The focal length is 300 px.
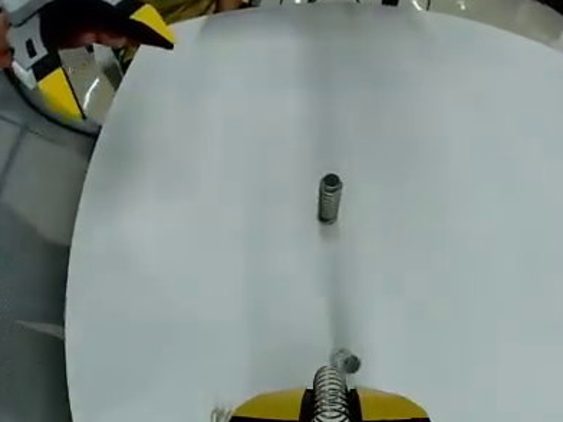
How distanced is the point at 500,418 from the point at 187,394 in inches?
10.50

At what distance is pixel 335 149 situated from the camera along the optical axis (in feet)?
0.933

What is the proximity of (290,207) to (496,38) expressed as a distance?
51.5cm

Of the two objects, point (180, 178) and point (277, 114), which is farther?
point (277, 114)

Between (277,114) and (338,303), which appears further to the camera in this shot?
(277,114)

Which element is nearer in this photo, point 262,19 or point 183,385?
point 183,385

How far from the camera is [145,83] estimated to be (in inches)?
14.38

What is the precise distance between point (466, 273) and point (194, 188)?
0.256 meters

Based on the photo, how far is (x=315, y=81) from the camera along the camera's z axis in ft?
1.086

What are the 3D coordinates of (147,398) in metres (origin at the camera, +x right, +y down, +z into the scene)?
(-0.119, 0.148, 0.201)

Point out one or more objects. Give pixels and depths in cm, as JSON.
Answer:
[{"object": "spring", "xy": [331, 404], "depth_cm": 10.0}, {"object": "pin", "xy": [328, 198], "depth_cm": 21.4}]

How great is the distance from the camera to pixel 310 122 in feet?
0.990

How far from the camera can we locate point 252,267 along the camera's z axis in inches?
9.49

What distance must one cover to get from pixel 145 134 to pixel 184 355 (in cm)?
24.1

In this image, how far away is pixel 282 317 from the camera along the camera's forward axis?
22.2cm

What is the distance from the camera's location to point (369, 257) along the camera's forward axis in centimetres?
23.6

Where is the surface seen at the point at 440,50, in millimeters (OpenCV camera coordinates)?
(218, -247, 360)

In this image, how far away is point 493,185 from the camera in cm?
25.7
